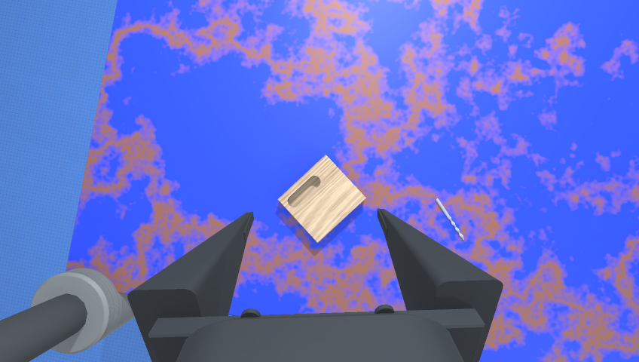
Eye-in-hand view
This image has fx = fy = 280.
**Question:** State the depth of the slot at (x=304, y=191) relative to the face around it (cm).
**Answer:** 1 centimetre

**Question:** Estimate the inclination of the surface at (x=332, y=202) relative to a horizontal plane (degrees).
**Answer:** 0°

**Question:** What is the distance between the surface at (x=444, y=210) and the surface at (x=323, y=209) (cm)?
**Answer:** 14 centimetres

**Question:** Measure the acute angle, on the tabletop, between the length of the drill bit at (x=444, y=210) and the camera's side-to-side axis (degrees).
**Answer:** 57°

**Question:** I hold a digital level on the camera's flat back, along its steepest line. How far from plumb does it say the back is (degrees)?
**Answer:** 88°

